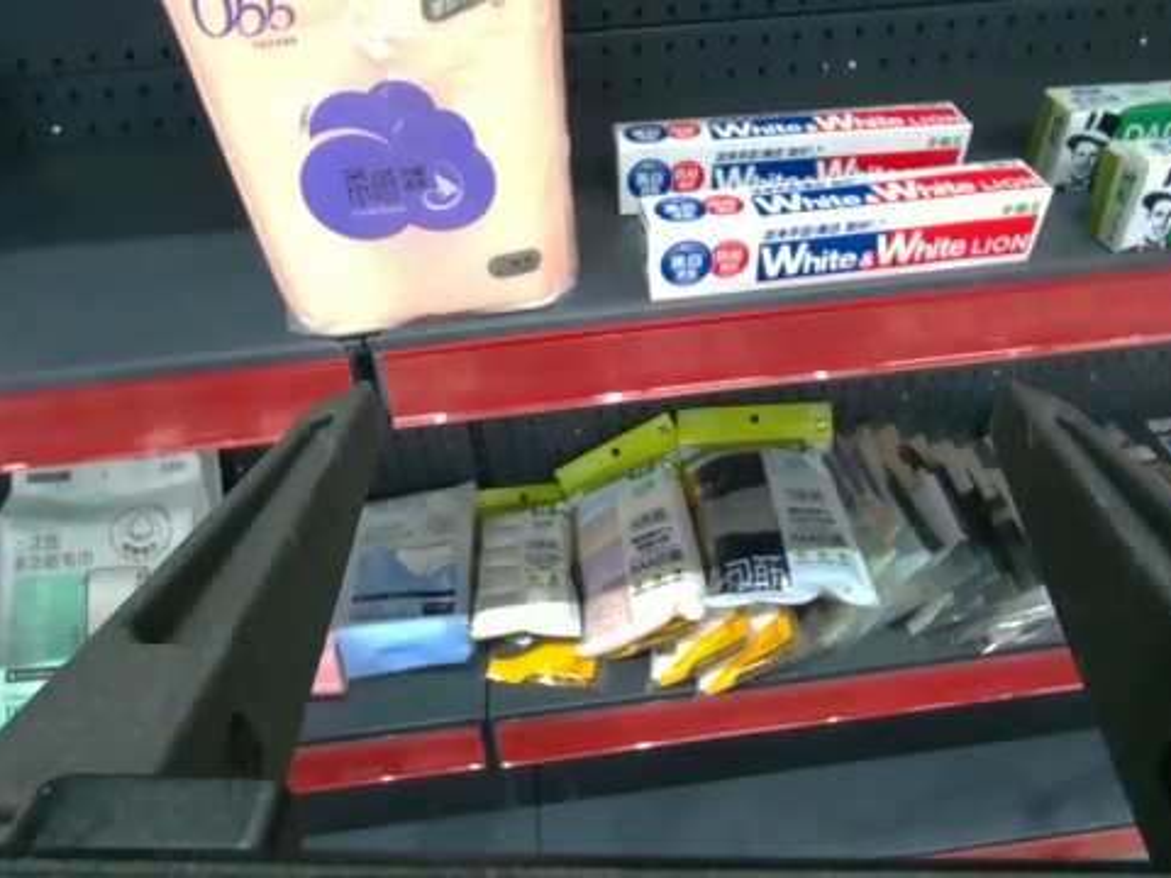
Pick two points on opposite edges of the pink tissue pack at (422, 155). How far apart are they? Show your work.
Physical size ~ 15.0 cm
Endpoints: (232, 169), (567, 146)
Apparent size = sqrt((567 - 232)**2 + (169 - 146)**2) = 336 px
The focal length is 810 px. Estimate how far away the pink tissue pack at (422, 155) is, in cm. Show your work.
Distance from the camera = focal length * physical size / apparent size = 810 * 15.0 / 336 = 36.2 cm
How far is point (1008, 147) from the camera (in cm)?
55.7
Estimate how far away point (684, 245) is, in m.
0.40
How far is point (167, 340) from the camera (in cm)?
41.9
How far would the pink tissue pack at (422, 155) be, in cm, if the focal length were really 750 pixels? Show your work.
Distance from the camera = focal length * physical size / apparent size = 750 * 15.0 / 336 = 33.5 cm
